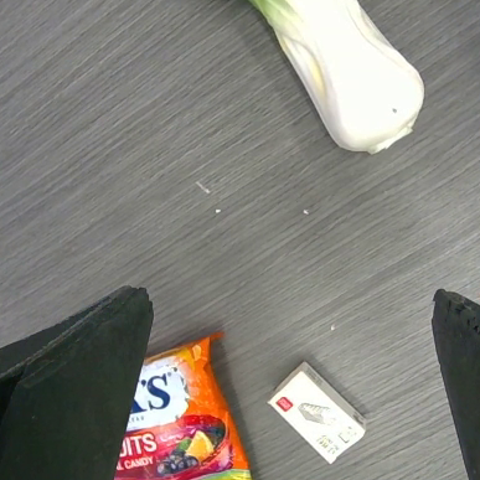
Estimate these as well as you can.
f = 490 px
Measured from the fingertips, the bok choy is 0.129 m away.
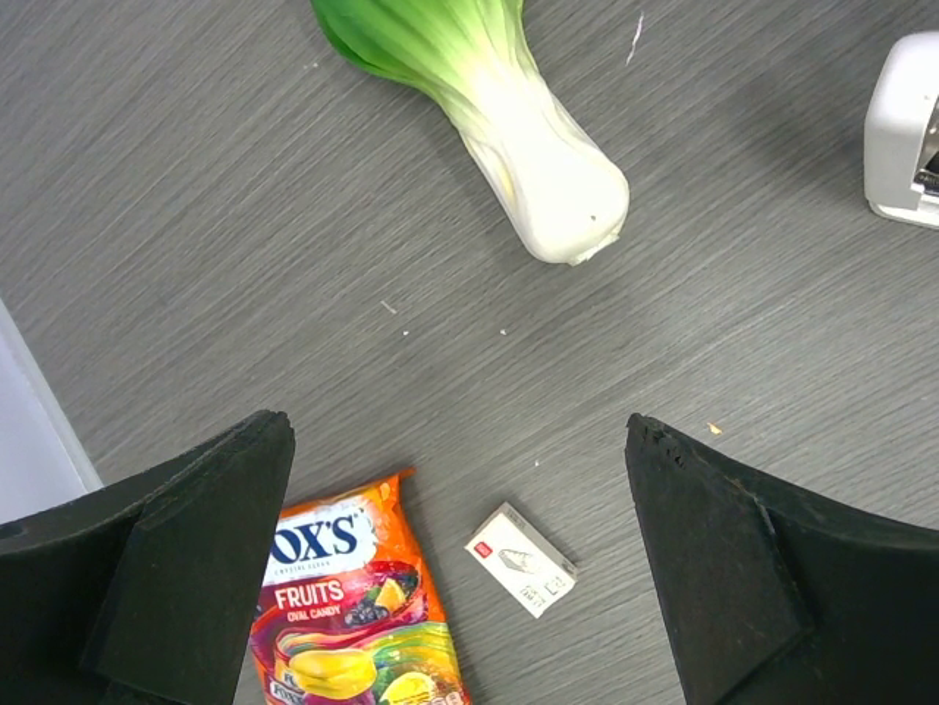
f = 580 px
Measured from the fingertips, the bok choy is 0.178 m away.
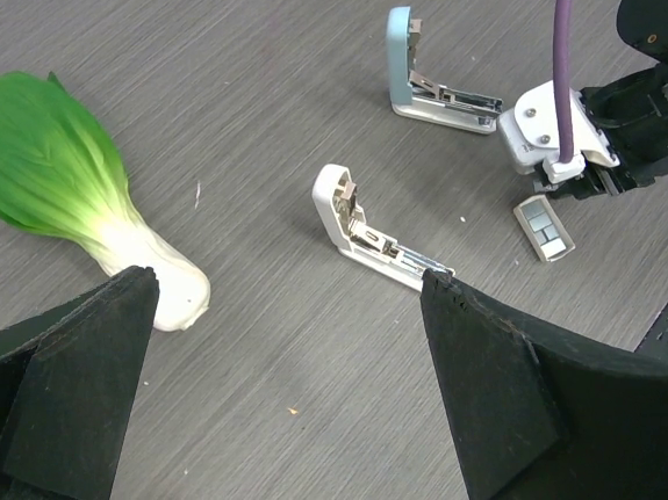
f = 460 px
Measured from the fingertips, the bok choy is 0.257 m away.
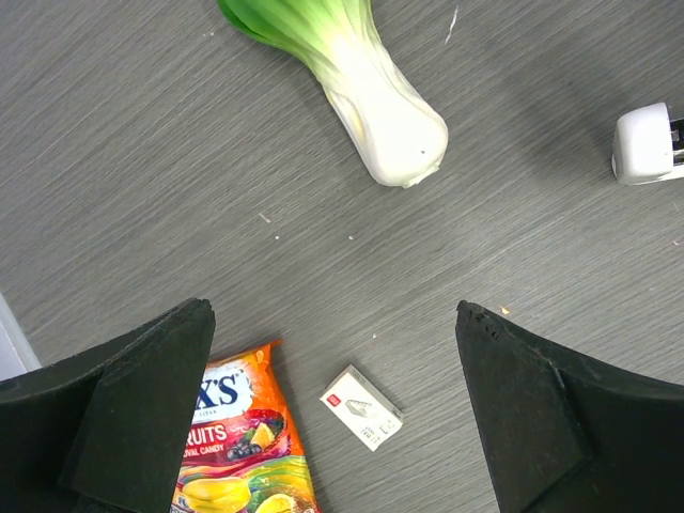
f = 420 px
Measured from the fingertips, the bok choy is 0.131 m away.
